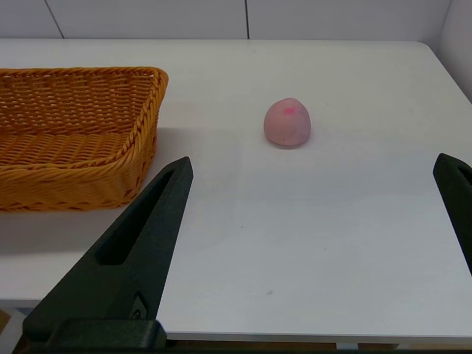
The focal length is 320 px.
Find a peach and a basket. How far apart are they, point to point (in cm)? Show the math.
Peach: at (287, 121), depth ≈ 37.4 cm
Basket: at (61, 142), depth ≈ 39.7 cm
Difference in the image plane ≈ 28.5 cm
Depth difference = 39.7 - 37.4 = 2.3 cm
Straight-line distance = √(difference in the image plane² + depth difference²) = √(28.5² + 2.3²) = 28.6 cm
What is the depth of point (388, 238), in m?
0.30
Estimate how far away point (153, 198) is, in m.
0.10
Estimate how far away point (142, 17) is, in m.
0.64
